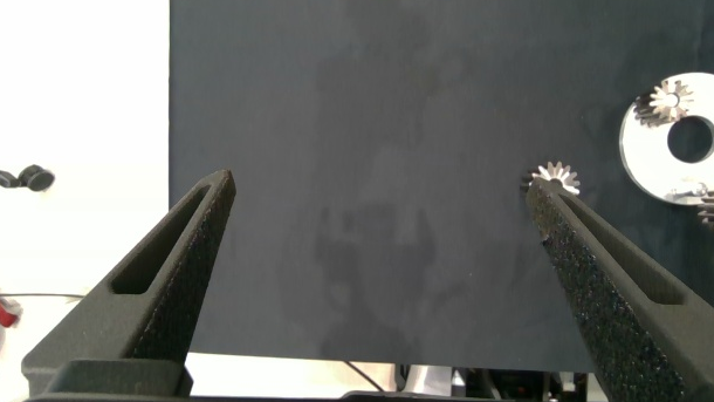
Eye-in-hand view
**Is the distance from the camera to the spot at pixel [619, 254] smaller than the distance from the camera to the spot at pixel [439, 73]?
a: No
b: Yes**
b

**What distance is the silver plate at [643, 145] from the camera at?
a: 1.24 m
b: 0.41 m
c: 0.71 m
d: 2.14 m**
b

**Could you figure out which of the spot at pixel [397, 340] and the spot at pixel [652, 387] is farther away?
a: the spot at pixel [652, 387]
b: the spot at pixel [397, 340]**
b

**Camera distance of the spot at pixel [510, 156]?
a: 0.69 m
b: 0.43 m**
b

